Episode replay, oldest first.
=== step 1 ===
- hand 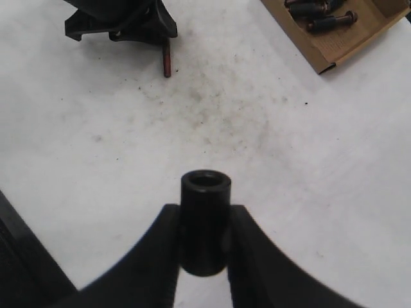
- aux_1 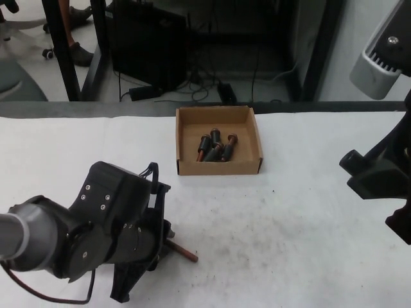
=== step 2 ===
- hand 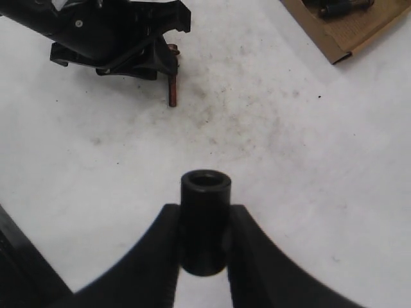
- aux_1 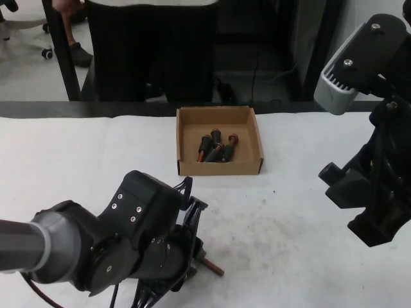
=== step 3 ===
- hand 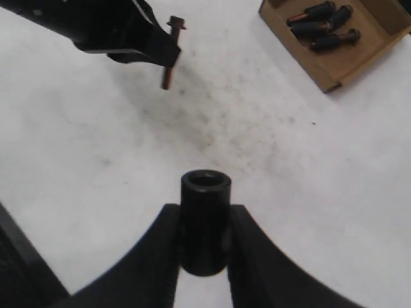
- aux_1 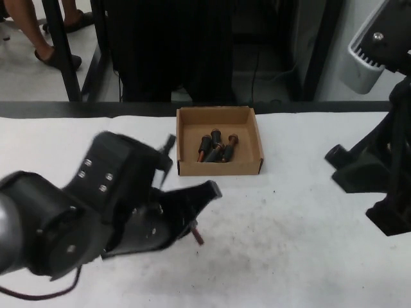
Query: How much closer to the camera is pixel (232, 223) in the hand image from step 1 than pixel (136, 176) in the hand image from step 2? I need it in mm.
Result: 268 millimetres.
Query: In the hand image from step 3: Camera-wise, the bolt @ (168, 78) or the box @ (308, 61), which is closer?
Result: The bolt.
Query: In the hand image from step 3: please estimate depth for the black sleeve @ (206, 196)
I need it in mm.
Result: 103 millimetres.
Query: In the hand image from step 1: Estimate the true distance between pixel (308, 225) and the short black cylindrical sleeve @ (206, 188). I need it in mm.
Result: 351 millimetres.
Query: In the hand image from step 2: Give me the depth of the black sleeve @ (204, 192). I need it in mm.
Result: 103 millimetres.
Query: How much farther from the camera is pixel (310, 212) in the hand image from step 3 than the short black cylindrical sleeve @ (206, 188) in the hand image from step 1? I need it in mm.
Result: 306 millimetres.
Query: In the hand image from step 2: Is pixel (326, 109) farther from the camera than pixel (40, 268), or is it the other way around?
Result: Pixel (326, 109).
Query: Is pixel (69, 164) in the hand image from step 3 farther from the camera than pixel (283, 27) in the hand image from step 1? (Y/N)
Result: N.
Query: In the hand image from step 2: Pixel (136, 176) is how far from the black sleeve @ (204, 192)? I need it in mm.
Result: 280 millimetres.
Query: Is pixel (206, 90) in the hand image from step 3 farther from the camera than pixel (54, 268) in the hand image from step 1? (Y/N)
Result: Y.
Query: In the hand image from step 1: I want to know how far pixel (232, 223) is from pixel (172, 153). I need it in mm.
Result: 307 millimetres.
